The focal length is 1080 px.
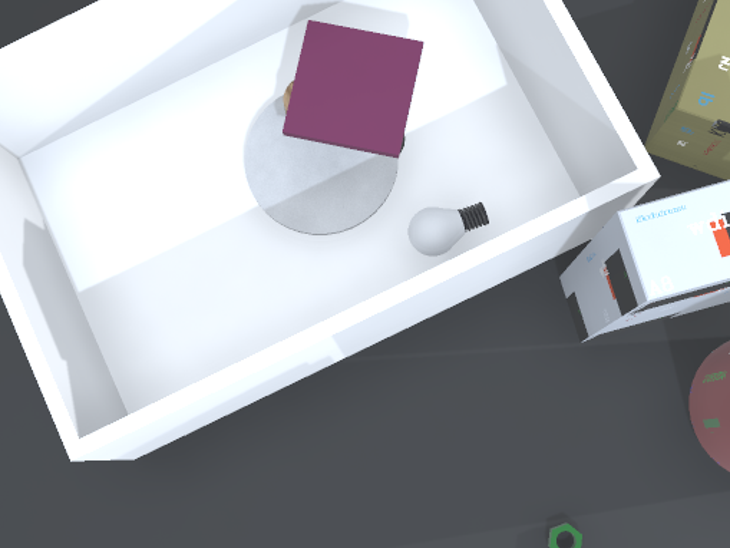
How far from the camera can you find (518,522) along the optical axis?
1.962 ft

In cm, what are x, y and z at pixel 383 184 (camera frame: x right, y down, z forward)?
(1.0, -5.1, 62.1)

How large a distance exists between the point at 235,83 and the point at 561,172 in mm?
197

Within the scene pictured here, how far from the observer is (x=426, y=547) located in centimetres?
59.7

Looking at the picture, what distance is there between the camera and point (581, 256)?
544mm

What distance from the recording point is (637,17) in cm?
64.2

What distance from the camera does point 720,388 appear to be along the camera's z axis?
0.542 metres

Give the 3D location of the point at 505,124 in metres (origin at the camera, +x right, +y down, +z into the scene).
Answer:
(0.081, -0.086, 0.631)

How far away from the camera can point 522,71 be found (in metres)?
0.614

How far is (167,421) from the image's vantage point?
1.692 ft

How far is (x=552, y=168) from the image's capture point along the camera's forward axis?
62.6cm

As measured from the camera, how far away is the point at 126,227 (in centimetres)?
63.0

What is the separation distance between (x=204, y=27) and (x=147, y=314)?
16.6 centimetres

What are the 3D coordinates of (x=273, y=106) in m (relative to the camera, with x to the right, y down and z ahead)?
(-0.054, -0.098, 0.631)
